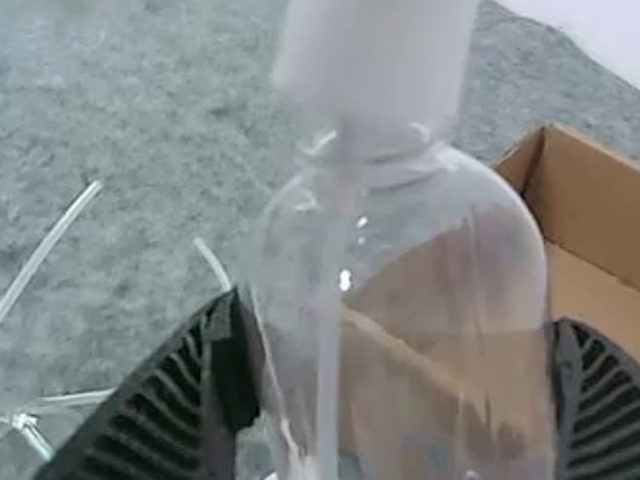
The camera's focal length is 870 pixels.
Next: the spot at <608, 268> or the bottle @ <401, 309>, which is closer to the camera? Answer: The bottle @ <401, 309> is nearer the lens.
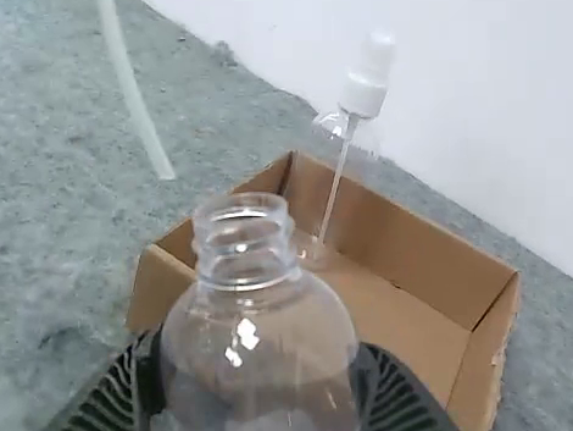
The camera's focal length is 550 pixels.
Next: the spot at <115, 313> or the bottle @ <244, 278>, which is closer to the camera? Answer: The bottle @ <244, 278> is nearer the lens.
